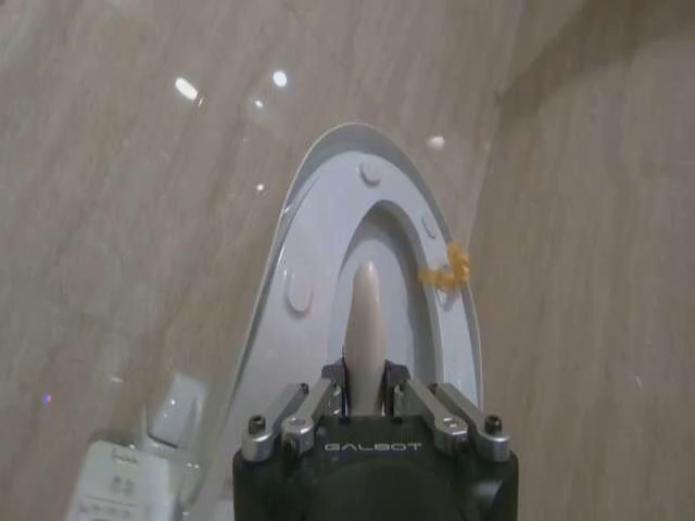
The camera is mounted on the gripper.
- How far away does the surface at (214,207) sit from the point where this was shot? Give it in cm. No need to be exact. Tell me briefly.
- From the lens, the surface at (214,207) is about 64 centimetres away.
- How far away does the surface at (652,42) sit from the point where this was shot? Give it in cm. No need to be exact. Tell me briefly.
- From the lens, the surface at (652,42) is about 84 centimetres away.
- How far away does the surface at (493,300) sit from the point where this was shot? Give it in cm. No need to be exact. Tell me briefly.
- From the lens, the surface at (493,300) is about 95 centimetres away.
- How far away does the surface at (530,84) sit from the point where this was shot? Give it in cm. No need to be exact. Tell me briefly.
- From the lens, the surface at (530,84) is about 111 centimetres away.
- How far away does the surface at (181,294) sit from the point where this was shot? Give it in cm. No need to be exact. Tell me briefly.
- From the lens, the surface at (181,294) is about 60 centimetres away.
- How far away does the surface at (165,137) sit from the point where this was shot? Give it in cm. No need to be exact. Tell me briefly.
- From the lens, the surface at (165,137) is about 60 centimetres away.
